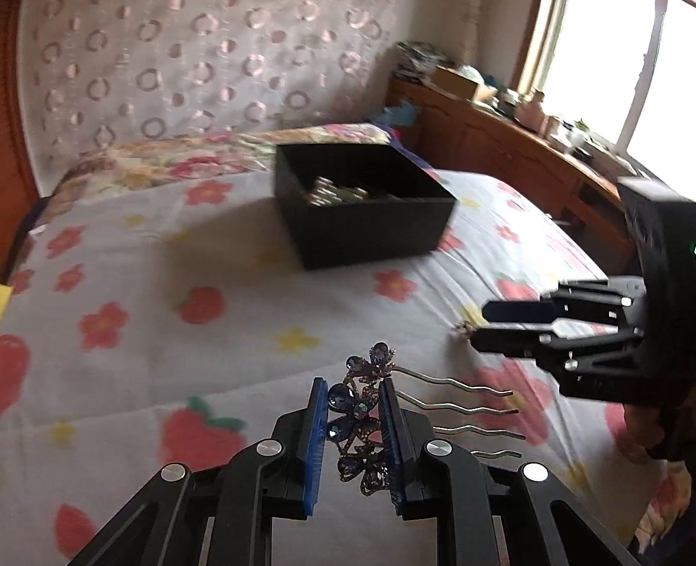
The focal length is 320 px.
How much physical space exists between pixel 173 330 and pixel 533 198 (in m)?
1.510

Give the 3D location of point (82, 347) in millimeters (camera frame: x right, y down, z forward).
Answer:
(-183, 39, 157)

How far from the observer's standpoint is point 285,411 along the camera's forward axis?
158 mm

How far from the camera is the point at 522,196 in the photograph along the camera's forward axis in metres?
0.454

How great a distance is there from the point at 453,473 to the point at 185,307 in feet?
0.645

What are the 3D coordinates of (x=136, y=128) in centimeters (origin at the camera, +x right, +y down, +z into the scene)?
(-127.4, -96.3, 143.2)

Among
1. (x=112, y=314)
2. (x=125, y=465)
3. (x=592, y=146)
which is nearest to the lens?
(x=125, y=465)

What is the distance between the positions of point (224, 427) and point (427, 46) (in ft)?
8.297

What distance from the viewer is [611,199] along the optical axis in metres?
0.907

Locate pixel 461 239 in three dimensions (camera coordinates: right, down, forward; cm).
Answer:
(11.7, -4.6, 31.2)

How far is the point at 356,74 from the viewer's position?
1.803 meters

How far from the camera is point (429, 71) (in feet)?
5.532

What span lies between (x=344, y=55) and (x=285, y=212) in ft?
6.569

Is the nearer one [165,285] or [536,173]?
[165,285]

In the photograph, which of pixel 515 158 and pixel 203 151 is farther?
pixel 515 158

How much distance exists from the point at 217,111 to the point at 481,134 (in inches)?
60.54

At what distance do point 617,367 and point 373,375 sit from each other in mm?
123

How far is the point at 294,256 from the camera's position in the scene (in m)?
0.251

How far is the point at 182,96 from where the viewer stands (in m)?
1.457

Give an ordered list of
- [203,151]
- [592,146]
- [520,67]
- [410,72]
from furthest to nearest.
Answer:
[410,72] → [520,67] → [592,146] → [203,151]

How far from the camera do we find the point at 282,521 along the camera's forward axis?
115 millimetres

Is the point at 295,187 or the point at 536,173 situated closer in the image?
the point at 295,187

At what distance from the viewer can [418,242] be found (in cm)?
26.4
